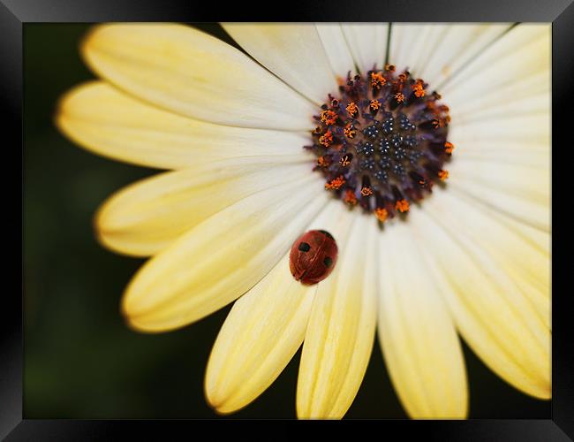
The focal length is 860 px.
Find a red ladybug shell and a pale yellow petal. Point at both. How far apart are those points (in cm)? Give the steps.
Red ladybug shell: pixel (313, 256), depth: about 7.6 cm
Pale yellow petal: pixel (160, 131), depth: about 7.6 cm
Offset in the image plane: about 1.7 cm
Depth offset = 7.6 - 7.6 = 0.0 cm
Straight-line distance = sqrt(offset in the image plane^2 + depth offset^2) = sqrt(1.7^2 + 0.0^2) = 1.7 cm
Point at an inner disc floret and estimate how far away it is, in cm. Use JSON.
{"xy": [381, 140], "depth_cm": 7.8}
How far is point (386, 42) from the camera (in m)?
0.08
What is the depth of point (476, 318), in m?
0.08
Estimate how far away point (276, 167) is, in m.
0.08
